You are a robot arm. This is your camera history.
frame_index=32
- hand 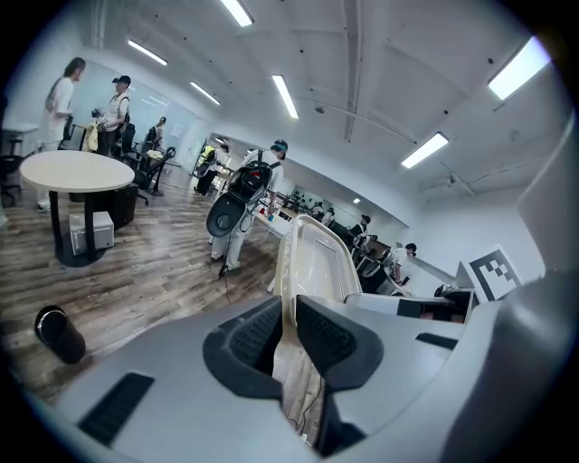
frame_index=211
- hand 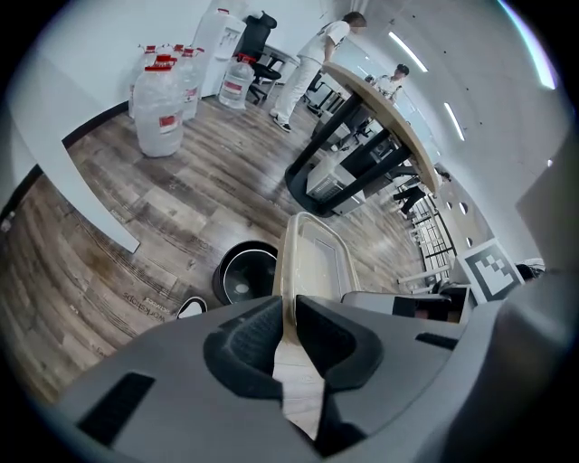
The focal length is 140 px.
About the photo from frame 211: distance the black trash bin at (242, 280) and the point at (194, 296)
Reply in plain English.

The 3D distance between the black trash bin at (242, 280) and the point at (194, 296) comes to 0.22 m.

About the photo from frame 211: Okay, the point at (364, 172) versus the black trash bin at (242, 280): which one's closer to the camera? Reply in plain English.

Of the point at (364, 172) and the black trash bin at (242, 280), the camera is closer to the black trash bin at (242, 280).

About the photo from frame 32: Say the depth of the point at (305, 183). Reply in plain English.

Looking through the camera, the point at (305, 183) is about 4.72 m away.

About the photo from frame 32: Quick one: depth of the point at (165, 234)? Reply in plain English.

The range from the camera to the point at (165, 234) is 1.55 m.

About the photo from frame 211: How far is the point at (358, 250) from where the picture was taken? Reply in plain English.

In camera coordinates, the point at (358, 250) has a depth of 1.25 m.

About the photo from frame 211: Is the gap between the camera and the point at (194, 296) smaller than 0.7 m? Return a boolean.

True

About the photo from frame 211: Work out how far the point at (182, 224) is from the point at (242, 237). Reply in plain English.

distance from the point at (182, 224) to the point at (242, 237) is roughly 0.30 m

